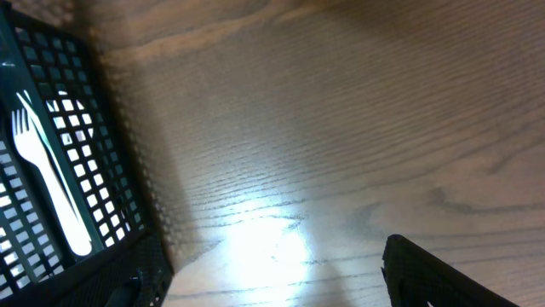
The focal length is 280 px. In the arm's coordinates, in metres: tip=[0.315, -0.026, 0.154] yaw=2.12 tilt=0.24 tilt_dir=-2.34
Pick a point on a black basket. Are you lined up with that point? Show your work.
Black basket: pixel (48, 72)
Spot straight below the gripper: (282, 155)
Offset right in the image ≈ -0.167 m
Offset up in the image ≈ 0.070 m
Image right, in the arm's axes = (cos(yaw), sin(yaw)) = (cos(2.12), sin(2.12)) = (-0.522, 0.853)
Image up, in the arm's axes = (-sin(yaw), cos(yaw)) = (-0.853, -0.522)
Move = offset right × image right + offset up × image up = -0.167 × (-0.522, 0.853) + 0.070 × (-0.853, -0.522) = (0.027, -0.179) m
New position = tip + move = (0.315, -0.026) + (0.027, -0.179) = (0.342, -0.205) m
Distance to move = √(0.027² + (-0.179)²) = 0.181 m
Lined up (within 0.02 m)? 0.181 ≥ 0.02, so no
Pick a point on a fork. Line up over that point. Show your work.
Fork: pixel (29, 145)
Spot straight below the gripper: (282, 155)
Offset right in the image ≈ -0.244 m
Offset up in the image ≈ 0.007 m
Image right, in the arm's axes = (cos(yaw), sin(yaw)) = (cos(2.12), sin(2.12)) = (-0.522, 0.853)
Image up, in the arm's axes = (-sin(yaw), cos(yaw)) = (-0.853, -0.522)
Move = offset right × image right + offset up × image up = -0.244 × (-0.522, 0.853) + 0.007 × (-0.853, -0.522) = (0.121, -0.212) m
New position = tip + move = (0.315, -0.026) + (0.121, -0.212) = (0.436, -0.238) m
Distance to move = √(0.121² + (-0.212)²) = 0.244 m
Lined up before moving (within 0.02 m)? 0.244 ≥ 0.02, so no
